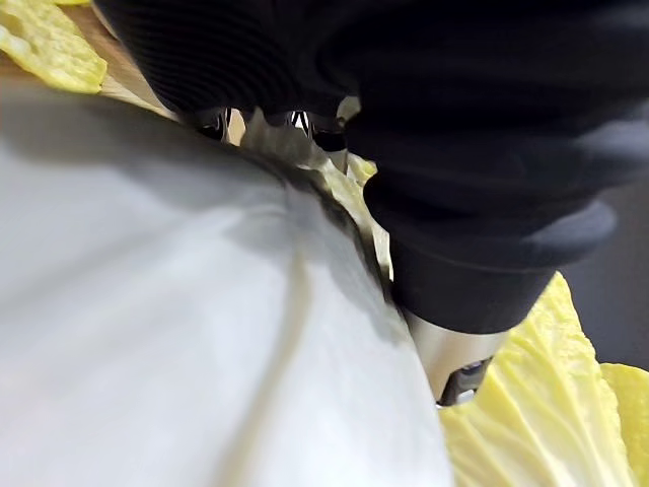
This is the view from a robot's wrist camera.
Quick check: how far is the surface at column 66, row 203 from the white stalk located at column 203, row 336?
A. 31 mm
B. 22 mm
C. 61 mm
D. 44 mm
D
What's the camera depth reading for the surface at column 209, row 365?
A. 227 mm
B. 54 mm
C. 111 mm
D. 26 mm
B
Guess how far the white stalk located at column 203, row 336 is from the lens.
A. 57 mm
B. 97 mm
A
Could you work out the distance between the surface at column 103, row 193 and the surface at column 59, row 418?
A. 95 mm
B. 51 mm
B
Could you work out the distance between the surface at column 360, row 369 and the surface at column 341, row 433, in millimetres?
13 mm
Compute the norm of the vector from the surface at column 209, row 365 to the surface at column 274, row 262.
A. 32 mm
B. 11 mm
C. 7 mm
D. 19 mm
A
